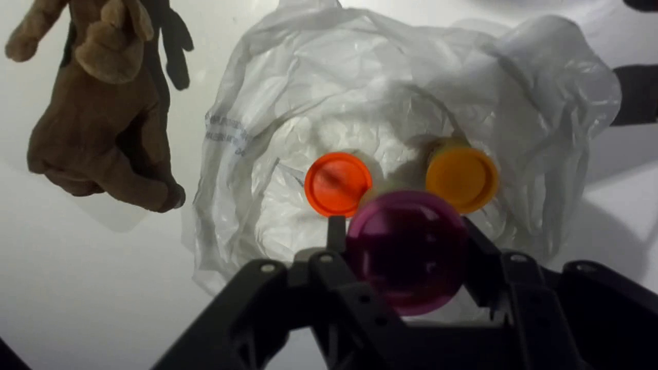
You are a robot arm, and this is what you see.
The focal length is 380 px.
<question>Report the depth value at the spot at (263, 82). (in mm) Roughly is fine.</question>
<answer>276 millimetres</answer>
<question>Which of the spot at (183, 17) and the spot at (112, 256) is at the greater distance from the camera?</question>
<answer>the spot at (112, 256)</answer>
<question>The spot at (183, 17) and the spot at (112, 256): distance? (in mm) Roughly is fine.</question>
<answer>266 millimetres</answer>
